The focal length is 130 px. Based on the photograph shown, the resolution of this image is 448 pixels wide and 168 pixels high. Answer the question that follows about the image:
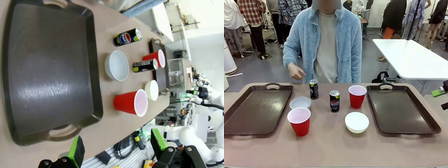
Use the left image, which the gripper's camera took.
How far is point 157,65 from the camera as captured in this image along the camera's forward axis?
54.4 cm

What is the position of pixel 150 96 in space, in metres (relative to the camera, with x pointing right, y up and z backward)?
(0.223, -0.057, -0.664)

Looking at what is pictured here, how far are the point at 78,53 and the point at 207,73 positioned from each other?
178.34 inches

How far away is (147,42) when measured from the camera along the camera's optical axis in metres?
0.753

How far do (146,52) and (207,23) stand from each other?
4.351 metres

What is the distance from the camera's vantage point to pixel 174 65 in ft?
10.022

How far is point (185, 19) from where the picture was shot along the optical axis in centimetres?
349.2

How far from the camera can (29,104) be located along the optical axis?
0.265 metres

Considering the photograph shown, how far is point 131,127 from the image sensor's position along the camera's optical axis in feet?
1.918

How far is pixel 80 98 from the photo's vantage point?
1.254 feet

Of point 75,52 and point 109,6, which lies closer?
point 75,52

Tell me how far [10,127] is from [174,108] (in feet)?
8.762

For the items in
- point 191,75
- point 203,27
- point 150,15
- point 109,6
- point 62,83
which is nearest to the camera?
point 62,83

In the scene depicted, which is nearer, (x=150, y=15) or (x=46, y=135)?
(x=46, y=135)

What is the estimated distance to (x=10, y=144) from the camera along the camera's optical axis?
21.0 cm

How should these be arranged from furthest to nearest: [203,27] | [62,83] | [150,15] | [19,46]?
[203,27] → [150,15] → [62,83] → [19,46]

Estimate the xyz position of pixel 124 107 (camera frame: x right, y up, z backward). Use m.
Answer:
(0.054, -0.074, -0.451)

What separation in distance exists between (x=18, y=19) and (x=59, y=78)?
203 mm

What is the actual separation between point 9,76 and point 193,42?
4423 mm

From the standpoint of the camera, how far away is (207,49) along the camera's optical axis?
10.510 feet

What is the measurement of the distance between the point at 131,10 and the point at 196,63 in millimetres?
4162

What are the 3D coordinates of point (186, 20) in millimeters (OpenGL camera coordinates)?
(2724, 2358, -3479)

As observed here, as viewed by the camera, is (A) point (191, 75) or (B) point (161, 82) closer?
(B) point (161, 82)
